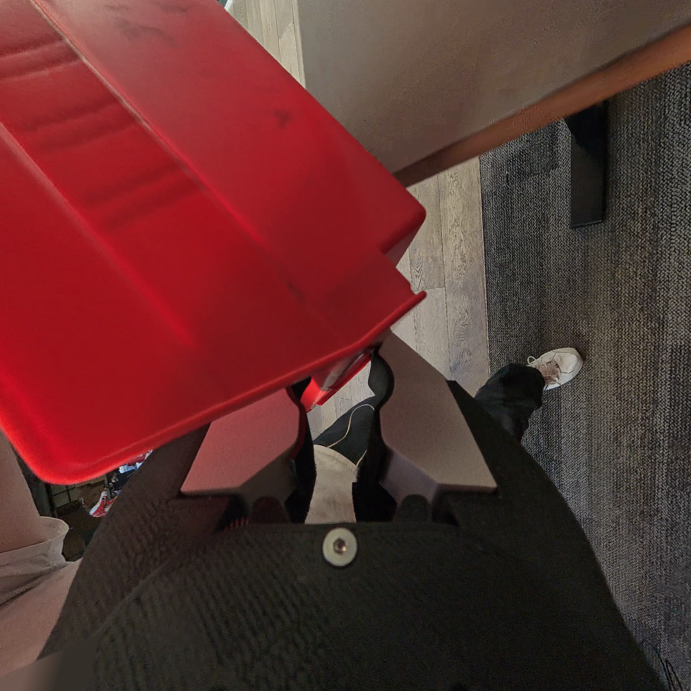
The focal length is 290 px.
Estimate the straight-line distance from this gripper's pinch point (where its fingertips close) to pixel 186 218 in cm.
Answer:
9.0

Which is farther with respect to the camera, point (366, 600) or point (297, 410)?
point (297, 410)

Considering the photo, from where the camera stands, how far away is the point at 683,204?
76.4 centimetres

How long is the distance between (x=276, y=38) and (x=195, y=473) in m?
2.642

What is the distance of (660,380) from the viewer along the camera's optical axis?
0.839 m

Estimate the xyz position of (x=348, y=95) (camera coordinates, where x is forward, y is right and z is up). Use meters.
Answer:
(0.230, 0.003, 0.198)

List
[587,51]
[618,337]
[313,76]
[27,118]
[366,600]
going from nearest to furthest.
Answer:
[366,600] < [27,118] < [587,51] < [313,76] < [618,337]

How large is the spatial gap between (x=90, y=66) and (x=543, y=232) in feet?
3.959

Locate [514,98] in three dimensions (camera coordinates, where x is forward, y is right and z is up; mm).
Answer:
(157, 92, 133)

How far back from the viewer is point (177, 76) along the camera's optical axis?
0.291ft

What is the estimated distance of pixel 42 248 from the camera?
6.5cm

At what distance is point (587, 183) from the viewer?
2.860ft

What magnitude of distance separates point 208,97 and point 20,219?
0.062 m

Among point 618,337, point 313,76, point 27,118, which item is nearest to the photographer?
point 27,118

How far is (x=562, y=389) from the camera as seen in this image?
1.011 meters

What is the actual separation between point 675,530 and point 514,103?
132.3 centimetres

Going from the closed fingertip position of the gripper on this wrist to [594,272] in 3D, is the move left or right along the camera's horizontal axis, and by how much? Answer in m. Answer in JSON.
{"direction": "right", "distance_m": 0.779}

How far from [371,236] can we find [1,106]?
3.94 inches

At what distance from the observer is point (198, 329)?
67mm

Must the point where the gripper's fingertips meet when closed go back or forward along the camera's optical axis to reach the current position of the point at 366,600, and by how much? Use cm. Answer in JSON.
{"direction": "back", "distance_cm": 10.9}

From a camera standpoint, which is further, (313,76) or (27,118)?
(313,76)

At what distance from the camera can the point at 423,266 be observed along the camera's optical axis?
4.311 ft

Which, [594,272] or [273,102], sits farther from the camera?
[594,272]

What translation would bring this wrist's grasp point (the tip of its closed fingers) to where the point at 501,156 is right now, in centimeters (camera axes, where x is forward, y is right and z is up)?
(88.4, 56.0, 66.2)

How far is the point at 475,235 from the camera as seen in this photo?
1.138m

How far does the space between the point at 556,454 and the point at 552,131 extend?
43.02 inches

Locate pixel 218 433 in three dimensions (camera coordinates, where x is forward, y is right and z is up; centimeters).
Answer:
(7.6, -3.3, -2.3)
